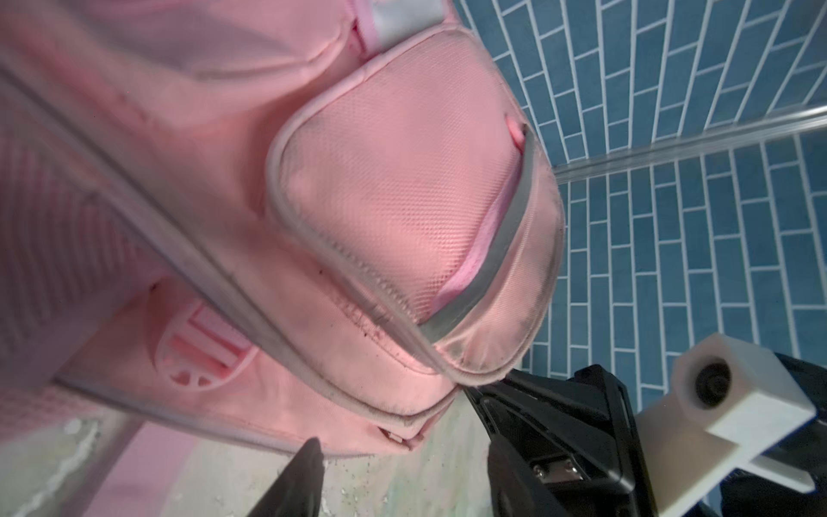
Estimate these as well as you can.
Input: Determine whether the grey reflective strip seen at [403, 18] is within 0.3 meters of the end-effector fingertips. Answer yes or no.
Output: Yes.
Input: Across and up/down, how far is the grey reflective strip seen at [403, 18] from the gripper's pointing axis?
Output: 0.003 meters right, 0.137 meters up.
